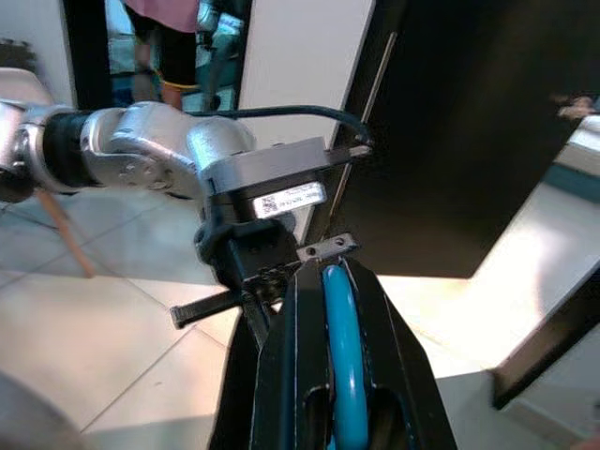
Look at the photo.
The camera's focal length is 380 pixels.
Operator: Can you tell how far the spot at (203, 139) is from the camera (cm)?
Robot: About 26.0cm.
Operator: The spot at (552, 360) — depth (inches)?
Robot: About 38.0in.
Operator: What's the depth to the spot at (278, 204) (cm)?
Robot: About 19.4cm.
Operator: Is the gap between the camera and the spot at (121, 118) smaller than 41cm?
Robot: Yep.
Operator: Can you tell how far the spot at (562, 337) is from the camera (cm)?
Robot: About 96.1cm.
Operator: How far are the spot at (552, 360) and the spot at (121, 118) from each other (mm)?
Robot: About 1124mm.
